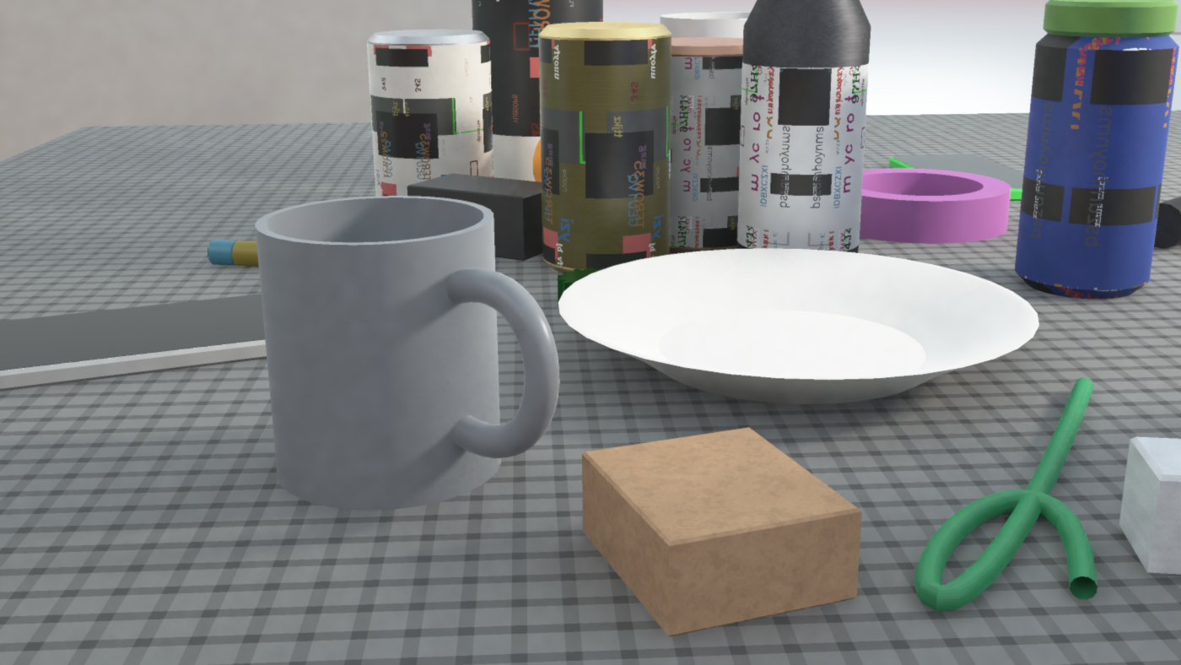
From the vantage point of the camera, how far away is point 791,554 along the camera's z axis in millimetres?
309

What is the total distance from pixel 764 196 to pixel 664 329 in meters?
0.117

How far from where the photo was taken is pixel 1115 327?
0.545m

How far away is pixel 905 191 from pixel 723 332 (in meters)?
0.303

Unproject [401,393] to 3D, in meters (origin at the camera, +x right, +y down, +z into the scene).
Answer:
(-0.055, 0.018, 0.364)

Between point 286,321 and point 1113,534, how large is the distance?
0.244m

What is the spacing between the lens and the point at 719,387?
0.455 metres

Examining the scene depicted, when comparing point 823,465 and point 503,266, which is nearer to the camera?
point 823,465

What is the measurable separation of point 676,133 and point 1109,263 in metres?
0.222

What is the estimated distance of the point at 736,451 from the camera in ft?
1.145

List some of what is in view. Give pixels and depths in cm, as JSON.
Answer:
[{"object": "jar", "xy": [1097, 146], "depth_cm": 56.3}]

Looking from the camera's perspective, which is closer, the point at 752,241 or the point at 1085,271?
the point at 1085,271

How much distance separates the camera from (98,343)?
506 millimetres

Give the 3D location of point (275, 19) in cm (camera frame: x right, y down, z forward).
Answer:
(-101.7, -100.9, 405.7)

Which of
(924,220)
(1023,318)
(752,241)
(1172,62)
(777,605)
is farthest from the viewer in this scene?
(924,220)

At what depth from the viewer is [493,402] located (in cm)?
39.3

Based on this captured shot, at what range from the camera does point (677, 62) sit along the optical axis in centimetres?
64.7

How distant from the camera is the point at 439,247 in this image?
0.358 m
